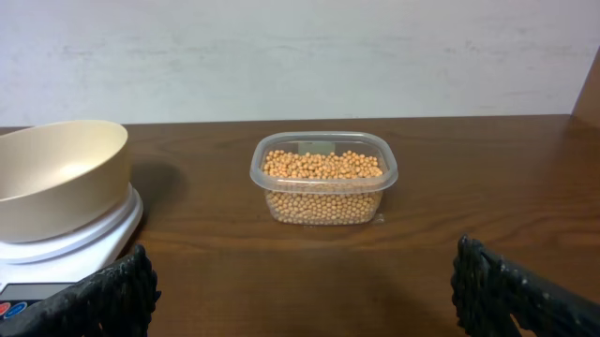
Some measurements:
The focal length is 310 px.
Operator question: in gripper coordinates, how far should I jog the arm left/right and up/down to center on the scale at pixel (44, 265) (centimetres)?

23.8 left, then 13.1 down

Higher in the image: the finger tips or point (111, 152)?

point (111, 152)

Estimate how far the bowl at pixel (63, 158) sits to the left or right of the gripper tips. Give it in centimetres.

29.2 left

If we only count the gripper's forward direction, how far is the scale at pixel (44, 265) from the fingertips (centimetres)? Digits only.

14.6

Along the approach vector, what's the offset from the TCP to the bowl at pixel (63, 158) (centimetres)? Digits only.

27.1

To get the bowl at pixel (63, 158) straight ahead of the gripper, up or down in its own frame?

down

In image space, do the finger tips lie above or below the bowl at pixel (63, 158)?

below

